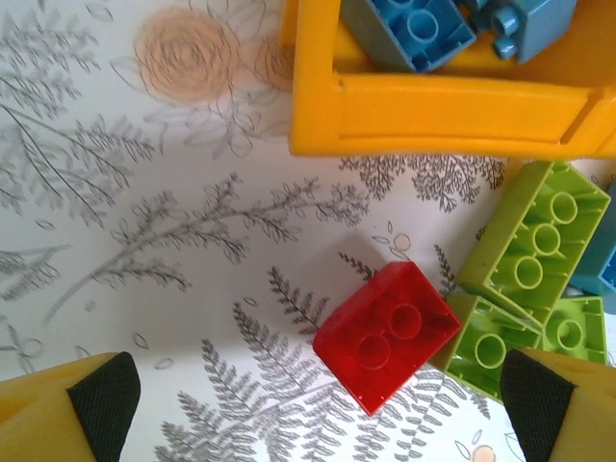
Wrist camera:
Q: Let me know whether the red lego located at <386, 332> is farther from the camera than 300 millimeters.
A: nope
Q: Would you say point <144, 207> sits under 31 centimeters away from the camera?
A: yep
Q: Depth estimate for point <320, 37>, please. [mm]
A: 100 millimeters
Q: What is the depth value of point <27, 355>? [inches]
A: 5.2 inches
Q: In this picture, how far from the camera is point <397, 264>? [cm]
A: 14.3 centimeters
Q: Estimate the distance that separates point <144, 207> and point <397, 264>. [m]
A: 0.099 meters
